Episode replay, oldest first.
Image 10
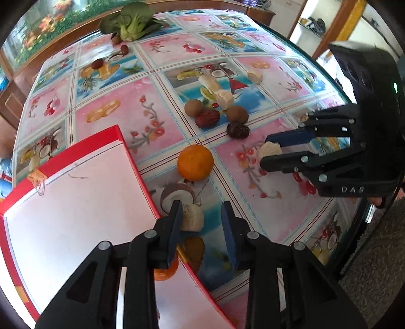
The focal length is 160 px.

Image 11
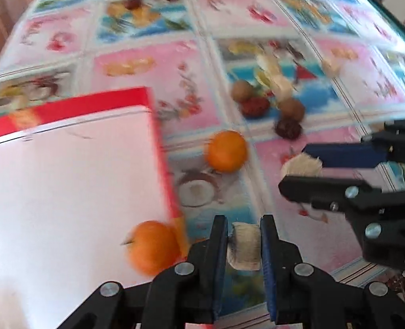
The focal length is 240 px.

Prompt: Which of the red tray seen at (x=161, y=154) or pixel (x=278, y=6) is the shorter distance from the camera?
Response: The red tray seen at (x=161, y=154) is in front.

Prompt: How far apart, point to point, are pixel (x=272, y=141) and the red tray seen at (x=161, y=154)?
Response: Estimated: 3.9 inches.

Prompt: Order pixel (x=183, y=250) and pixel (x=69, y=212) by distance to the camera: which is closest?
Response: pixel (x=183, y=250)

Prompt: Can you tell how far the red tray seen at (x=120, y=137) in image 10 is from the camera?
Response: Roughly 5.3 inches.

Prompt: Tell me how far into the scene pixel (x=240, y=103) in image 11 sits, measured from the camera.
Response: It's roughly 8.6 inches from the lens.

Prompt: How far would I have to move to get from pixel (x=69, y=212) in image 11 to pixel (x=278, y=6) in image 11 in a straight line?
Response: The distance is about 15.5 inches.

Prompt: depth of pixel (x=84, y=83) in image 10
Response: It's about 7.2 inches away.

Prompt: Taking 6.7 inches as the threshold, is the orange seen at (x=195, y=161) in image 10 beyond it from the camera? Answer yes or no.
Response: No.

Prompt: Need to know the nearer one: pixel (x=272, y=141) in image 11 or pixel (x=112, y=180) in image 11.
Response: Pixel (x=112, y=180) in image 11 is closer to the camera.

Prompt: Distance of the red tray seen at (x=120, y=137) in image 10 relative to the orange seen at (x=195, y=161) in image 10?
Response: Close to 3.0 inches.

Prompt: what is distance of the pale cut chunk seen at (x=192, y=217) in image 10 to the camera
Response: 4.9 inches from the camera.

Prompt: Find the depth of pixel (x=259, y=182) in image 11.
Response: The depth is 7.5 inches.

